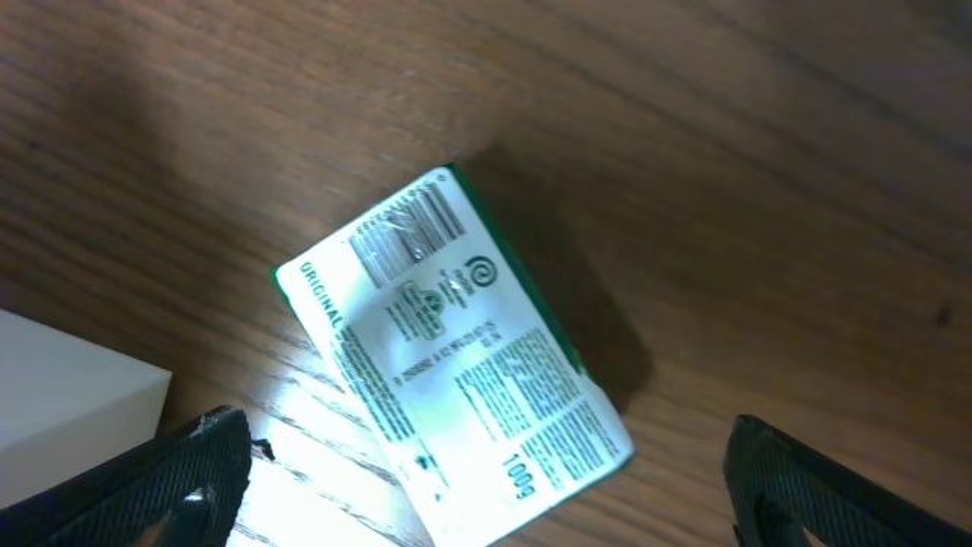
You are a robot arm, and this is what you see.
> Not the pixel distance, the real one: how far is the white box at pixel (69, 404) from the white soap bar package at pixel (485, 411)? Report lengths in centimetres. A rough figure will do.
10 centimetres.
